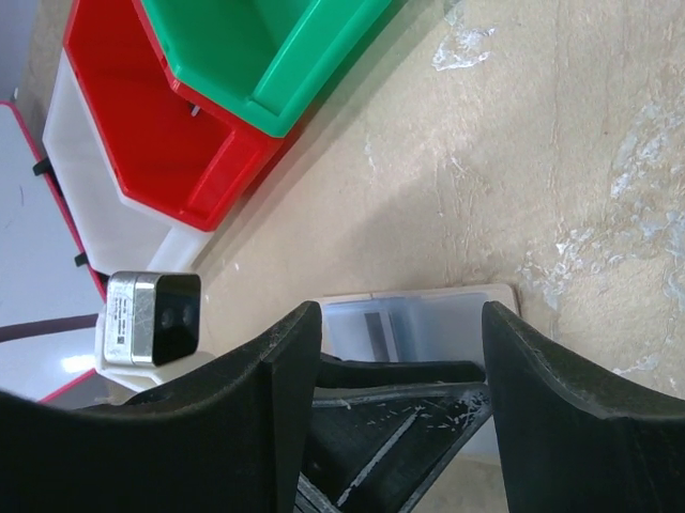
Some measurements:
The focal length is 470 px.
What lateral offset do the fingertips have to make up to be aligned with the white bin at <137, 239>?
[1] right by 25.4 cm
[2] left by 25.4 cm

2

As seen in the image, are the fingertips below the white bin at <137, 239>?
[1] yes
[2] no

1

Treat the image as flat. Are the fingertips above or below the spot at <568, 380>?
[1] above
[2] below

1

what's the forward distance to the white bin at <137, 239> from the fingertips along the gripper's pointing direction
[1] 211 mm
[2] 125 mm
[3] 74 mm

1

